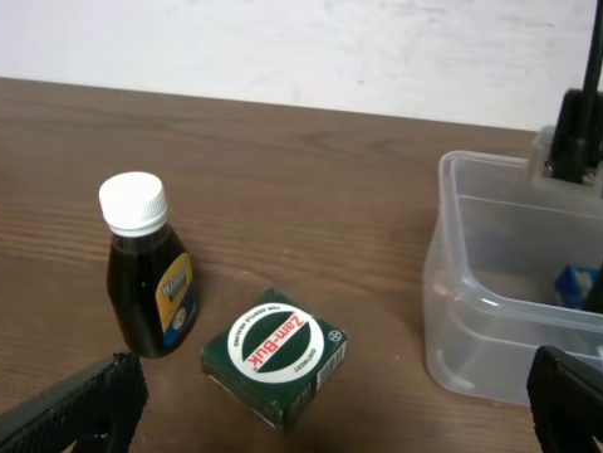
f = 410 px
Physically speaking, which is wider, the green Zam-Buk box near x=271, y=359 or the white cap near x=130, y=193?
The green Zam-Buk box.
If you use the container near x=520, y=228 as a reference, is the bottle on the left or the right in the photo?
Left.
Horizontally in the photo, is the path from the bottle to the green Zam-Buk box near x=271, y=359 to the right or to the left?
Right.
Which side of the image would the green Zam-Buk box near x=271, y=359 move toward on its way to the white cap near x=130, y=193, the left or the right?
Left.
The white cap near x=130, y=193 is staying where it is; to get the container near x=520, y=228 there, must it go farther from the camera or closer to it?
Closer.
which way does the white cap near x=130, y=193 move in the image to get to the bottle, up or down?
Down.
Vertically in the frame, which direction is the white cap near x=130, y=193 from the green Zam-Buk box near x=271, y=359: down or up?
Up.
